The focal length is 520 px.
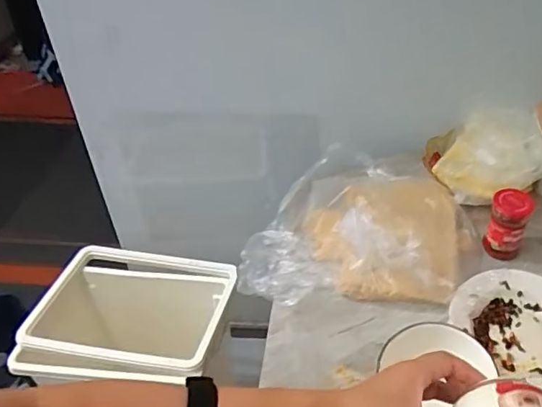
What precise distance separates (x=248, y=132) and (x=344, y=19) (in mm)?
399

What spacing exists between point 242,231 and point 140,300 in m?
0.284

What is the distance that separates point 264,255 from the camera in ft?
2.964

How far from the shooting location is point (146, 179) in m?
1.331

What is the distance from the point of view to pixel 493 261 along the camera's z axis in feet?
2.807

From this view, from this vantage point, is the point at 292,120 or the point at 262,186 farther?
the point at 262,186

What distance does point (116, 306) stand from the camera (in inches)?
51.10

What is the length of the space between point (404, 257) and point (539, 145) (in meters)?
0.410

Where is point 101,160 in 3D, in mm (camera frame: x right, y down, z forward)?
(-375, -102, 1285)

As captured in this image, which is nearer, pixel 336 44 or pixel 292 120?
pixel 336 44

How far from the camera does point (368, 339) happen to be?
0.776 metres

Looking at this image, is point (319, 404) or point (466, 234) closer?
point (319, 404)

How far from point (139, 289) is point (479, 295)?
0.805 metres

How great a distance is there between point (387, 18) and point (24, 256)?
1514 mm

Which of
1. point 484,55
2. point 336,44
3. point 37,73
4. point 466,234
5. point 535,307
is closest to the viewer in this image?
point 535,307

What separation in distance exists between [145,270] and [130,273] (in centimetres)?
3.5

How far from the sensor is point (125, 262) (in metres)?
1.251

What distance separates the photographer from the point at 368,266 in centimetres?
82.2

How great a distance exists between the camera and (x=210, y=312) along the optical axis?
1.267 meters

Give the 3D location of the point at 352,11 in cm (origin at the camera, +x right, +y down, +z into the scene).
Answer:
(14.0, -33.2, 87.7)

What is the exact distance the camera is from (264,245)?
0.918 meters

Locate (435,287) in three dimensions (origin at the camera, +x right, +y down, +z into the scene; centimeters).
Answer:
(25.2, 12.8, 77.6)

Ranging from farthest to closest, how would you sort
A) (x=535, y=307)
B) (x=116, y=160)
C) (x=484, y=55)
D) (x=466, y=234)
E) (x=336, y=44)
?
(x=116, y=160) → (x=484, y=55) → (x=336, y=44) → (x=466, y=234) → (x=535, y=307)
